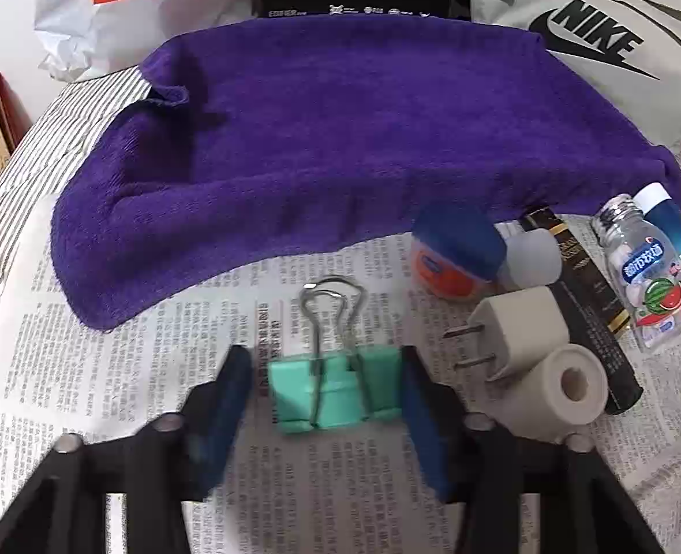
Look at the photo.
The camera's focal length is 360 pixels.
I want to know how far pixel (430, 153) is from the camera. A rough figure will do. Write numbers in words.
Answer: seven inches
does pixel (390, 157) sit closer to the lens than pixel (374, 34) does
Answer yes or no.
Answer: yes
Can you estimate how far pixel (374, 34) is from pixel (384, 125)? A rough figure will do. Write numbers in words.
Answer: five inches
